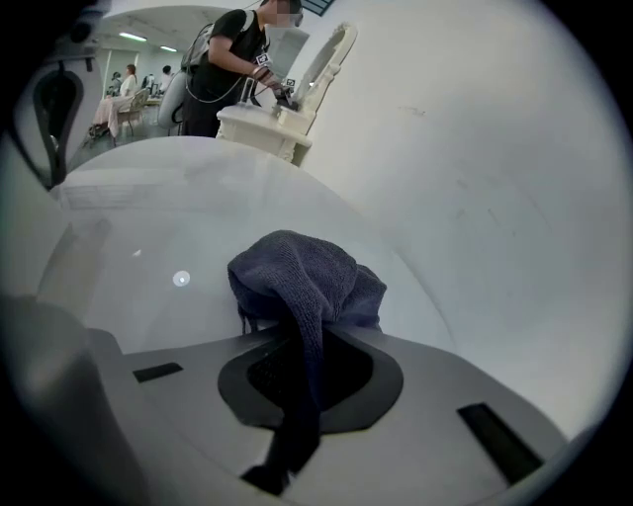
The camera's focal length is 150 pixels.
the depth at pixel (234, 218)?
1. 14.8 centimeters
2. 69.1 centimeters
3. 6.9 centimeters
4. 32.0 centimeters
1
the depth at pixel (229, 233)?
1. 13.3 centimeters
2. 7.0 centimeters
1
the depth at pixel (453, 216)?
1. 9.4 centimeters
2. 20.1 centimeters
2
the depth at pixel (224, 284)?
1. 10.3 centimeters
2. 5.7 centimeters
1
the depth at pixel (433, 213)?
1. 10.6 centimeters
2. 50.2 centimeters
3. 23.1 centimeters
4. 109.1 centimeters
3
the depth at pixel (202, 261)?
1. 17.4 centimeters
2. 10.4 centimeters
2
